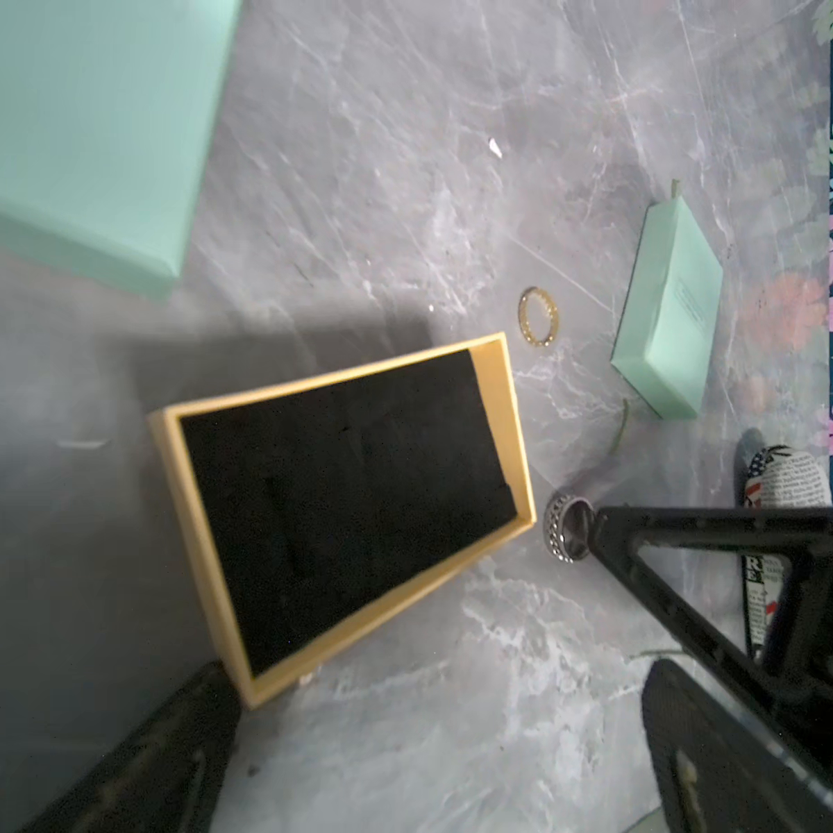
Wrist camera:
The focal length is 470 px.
left or right for the smaller mint-green box near [668, 319]
right
What is the remaining forward travel for the fingers to reach the smaller mint-green box near [668, 319] (cm)? Digits only.
13.1
Left/right offset of the tan box near [261, 684] with respect to the end effector (cm)?
3.4 to the left
